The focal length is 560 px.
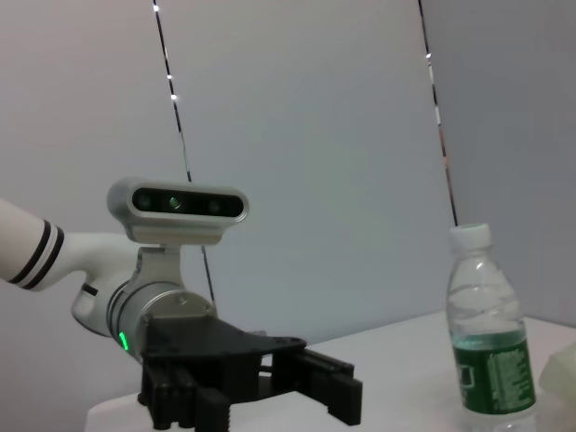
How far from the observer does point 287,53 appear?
84.6 cm

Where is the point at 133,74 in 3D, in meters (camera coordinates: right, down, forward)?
(-0.215, -0.198, 0.794)

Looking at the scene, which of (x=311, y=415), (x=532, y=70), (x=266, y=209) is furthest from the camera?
(x=266, y=209)

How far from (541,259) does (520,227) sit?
0.169 ft

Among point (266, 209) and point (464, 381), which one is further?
point (266, 209)

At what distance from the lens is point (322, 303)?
34.48 inches

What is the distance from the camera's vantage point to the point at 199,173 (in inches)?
32.48

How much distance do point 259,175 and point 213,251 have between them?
13.3 centimetres

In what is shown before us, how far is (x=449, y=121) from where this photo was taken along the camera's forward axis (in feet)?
2.893

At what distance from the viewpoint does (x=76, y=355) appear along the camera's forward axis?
0.782m

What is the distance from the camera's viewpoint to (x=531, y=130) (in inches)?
28.49

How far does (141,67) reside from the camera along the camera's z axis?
31.34 inches

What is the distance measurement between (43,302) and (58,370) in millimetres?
94

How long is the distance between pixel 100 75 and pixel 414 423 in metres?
0.595

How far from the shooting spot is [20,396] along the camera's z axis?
29.86 inches

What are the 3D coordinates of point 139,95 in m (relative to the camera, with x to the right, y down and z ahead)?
(-0.208, -0.169, 0.797)

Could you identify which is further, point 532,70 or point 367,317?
point 367,317

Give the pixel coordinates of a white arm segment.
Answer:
[26,249]
